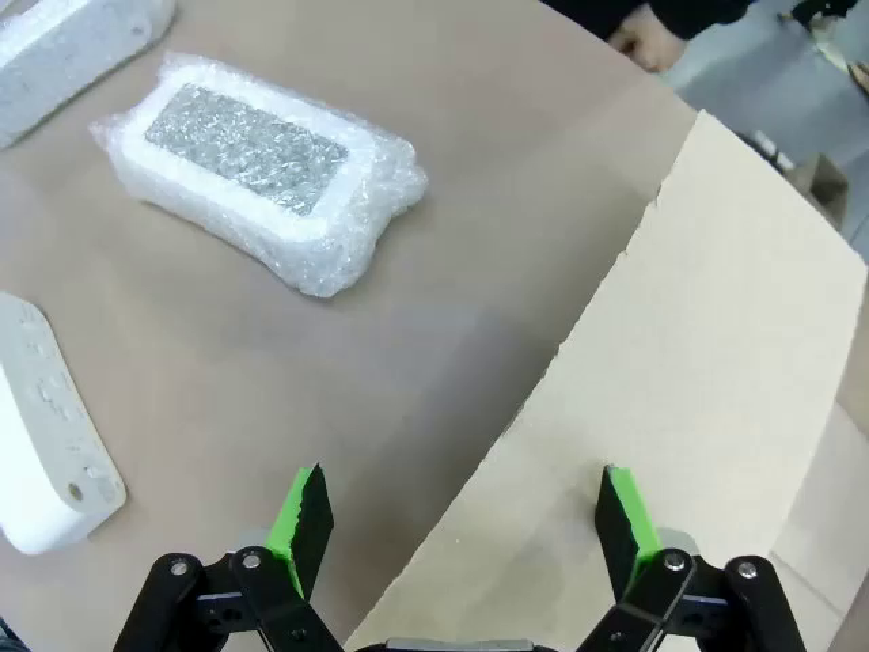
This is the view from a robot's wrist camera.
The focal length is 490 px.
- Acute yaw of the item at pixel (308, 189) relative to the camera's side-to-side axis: 29°
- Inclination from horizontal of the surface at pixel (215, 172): 1°
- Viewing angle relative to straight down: 12°
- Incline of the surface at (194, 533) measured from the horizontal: 0°
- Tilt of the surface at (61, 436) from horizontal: 88°
